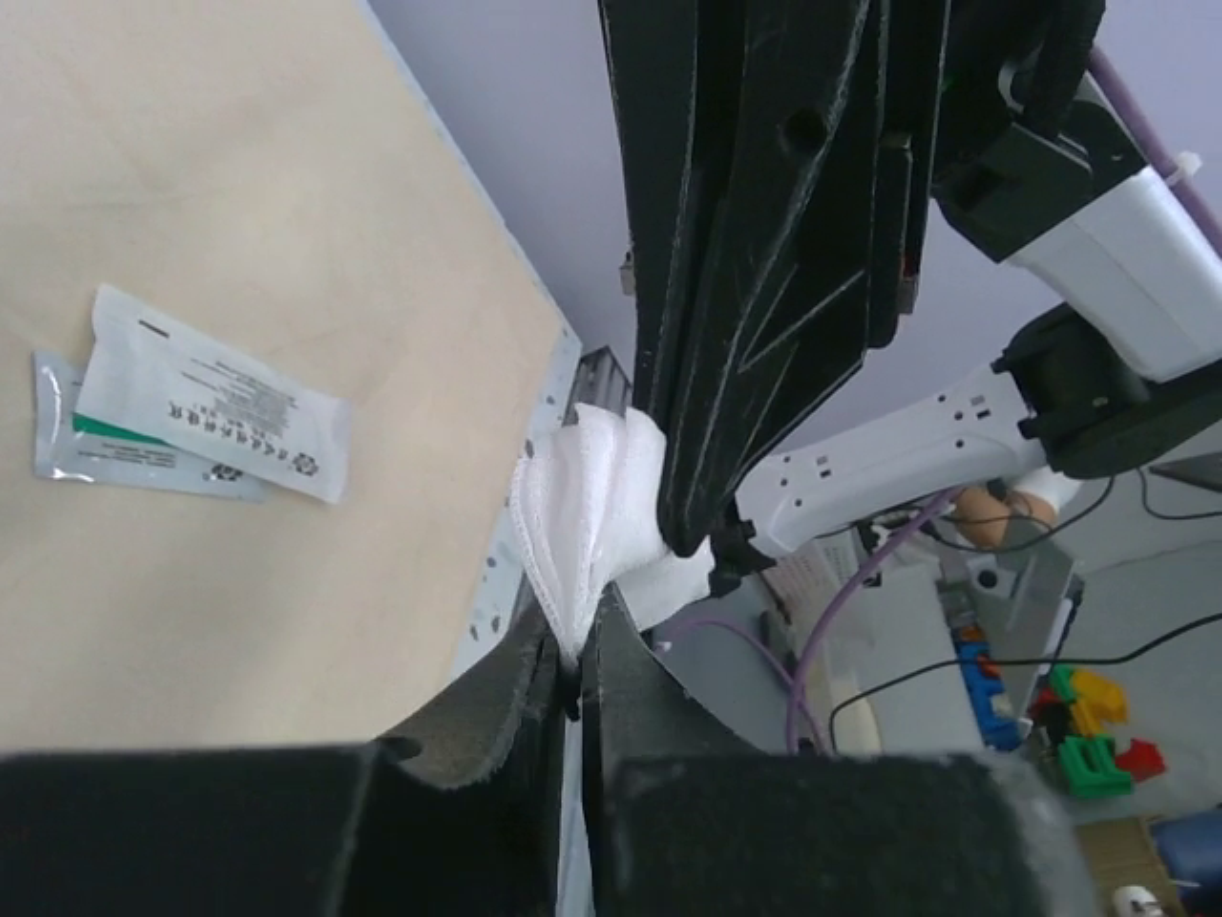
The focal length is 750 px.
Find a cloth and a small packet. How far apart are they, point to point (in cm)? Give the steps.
Cloth: at (583, 495), depth ≈ 12.4 cm
Small packet: at (167, 383), depth ≈ 30.5 cm
Offset across the image ≈ 18.6 cm
Depth offset = 30.5 − 12.4 = 18.1 cm
Distance = √(offset across the image² + depth offset²) = √(18.6² + 18.1²) = 26.0 cm
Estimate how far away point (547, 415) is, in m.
0.64
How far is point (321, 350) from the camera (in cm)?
40.6
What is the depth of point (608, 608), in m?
0.12
